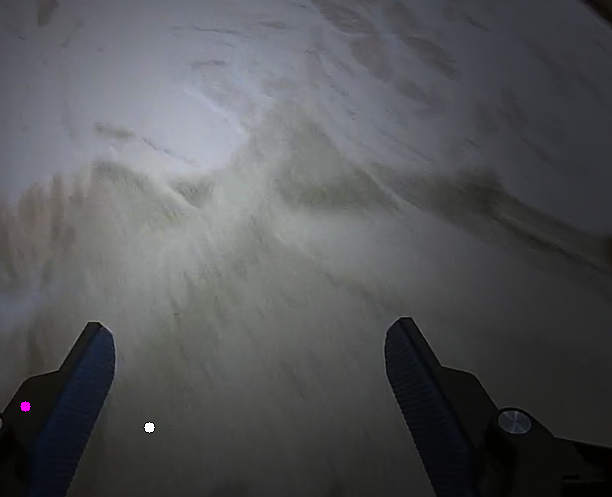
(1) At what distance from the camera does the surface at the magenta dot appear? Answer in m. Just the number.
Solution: 0.075
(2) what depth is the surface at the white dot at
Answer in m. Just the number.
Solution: 0.150
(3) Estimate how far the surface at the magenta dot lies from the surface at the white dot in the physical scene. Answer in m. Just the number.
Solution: 0.082
